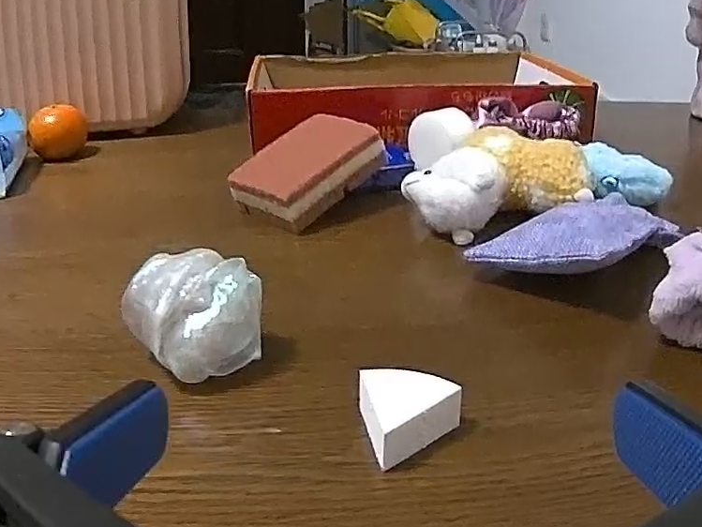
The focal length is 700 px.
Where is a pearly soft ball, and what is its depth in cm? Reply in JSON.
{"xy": [196, 311], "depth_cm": 30.5}
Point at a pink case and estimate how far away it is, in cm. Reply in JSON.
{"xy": [60, 25], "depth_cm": 67.9}
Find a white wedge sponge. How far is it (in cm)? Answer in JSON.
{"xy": [407, 414], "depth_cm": 26.3}
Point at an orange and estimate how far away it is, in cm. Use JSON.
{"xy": [57, 130], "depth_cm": 64.7}
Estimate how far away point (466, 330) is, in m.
0.362
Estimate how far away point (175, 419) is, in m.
0.288
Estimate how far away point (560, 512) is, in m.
0.236
